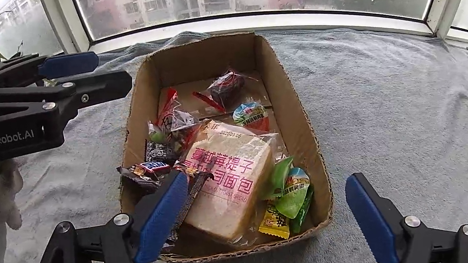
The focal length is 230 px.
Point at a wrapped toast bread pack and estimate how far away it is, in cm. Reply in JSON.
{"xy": [227, 174], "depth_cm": 18.0}
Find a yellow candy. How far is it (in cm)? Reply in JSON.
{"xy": [273, 222], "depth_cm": 18.4}
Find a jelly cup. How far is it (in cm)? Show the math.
Location: (251, 113)
Opposite edges: (233, 111), (268, 118)
Size in pixels = sqrt((268 - 233)**2 + (118 - 111)**2) = 36 px
True size ~ 4.0 cm
Depth = focal length * true size / size in pixels = 230 * 4.0 / 36 = 25.6 cm
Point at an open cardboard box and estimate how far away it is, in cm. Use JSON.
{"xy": [302, 116], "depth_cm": 20.7}
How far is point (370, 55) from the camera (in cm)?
36.8
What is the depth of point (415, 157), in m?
0.237
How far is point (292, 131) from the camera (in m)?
0.232
